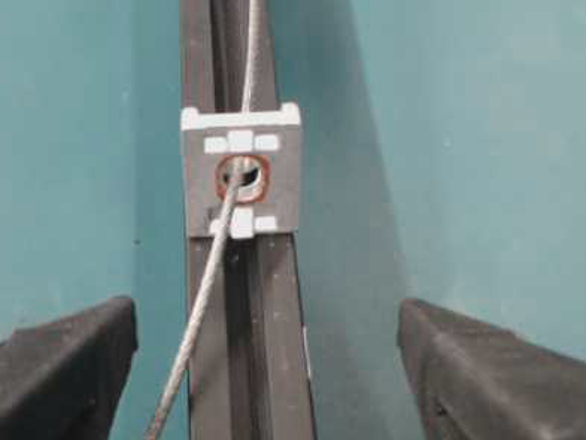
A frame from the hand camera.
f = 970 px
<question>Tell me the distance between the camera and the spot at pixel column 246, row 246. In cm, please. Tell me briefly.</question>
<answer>It's 17.0 cm away.</answer>
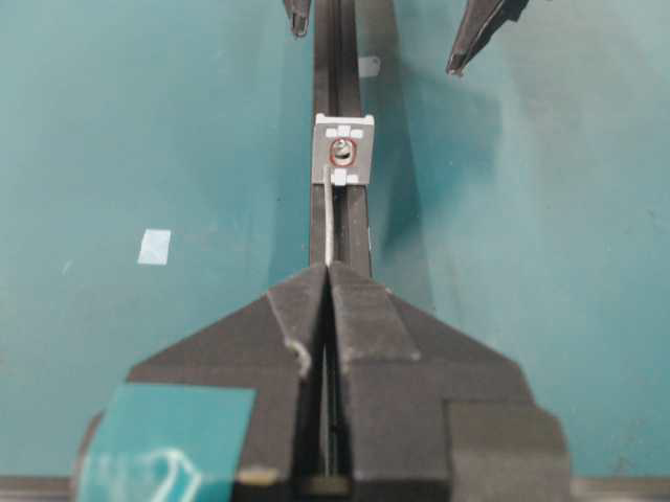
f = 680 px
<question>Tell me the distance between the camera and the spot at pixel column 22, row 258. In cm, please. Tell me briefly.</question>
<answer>It's 24.9 cm away.</answer>
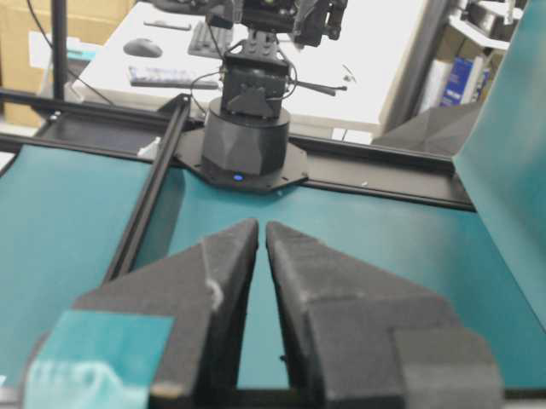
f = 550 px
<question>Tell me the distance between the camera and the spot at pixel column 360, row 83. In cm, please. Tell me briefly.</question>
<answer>It's 173.8 cm away.</answer>
